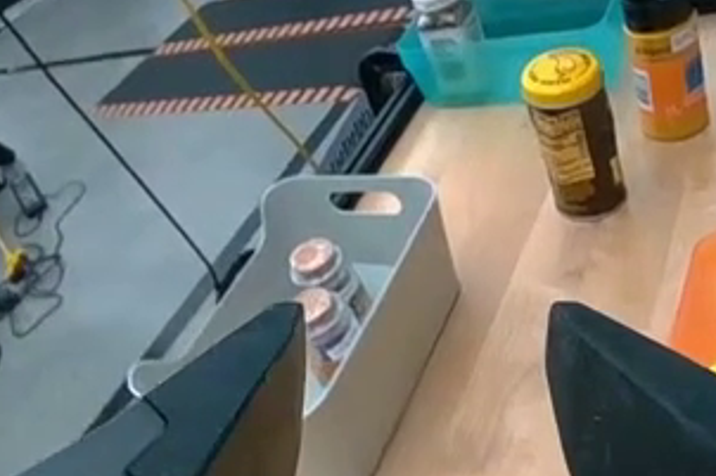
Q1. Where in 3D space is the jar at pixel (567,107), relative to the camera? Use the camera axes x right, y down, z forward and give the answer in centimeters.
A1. (13.1, -6.5, 47.1)

